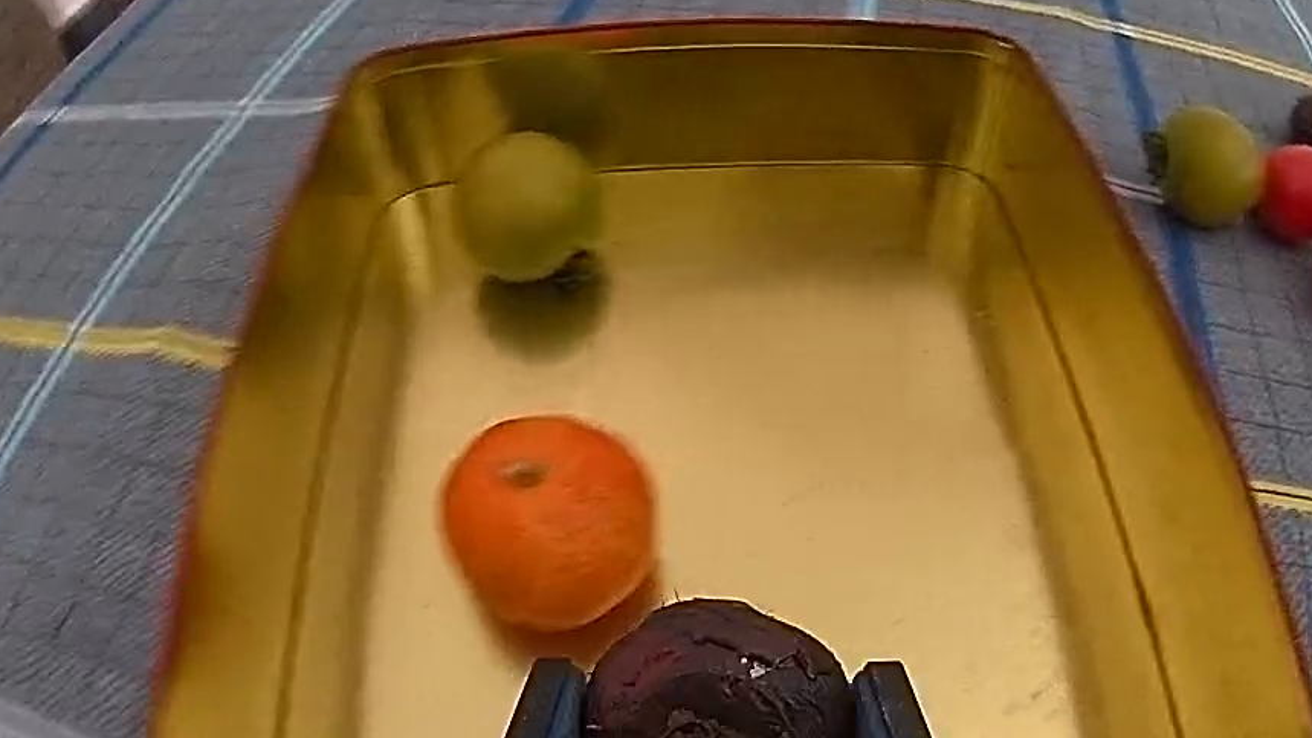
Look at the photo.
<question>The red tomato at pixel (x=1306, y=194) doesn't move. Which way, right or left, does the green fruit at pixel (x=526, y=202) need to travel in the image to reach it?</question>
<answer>Right</answer>
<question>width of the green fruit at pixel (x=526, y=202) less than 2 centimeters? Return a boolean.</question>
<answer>False</answer>
